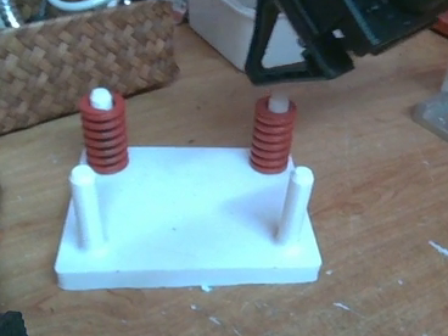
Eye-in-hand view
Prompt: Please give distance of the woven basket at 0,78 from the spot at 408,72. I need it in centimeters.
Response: roughly 42.1 centimetres

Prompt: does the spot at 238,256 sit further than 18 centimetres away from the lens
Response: yes

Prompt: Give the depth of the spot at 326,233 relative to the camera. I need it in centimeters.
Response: roughly 33.4 centimetres

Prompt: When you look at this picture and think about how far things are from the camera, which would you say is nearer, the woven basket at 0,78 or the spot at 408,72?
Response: the woven basket at 0,78

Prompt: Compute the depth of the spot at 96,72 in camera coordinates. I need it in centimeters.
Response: roughly 40.0 centimetres

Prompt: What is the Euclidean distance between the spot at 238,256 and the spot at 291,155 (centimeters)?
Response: roughly 13.4 centimetres

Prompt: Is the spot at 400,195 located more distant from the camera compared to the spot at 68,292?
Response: yes

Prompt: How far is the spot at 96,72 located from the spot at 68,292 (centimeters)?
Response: roughly 19.3 centimetres

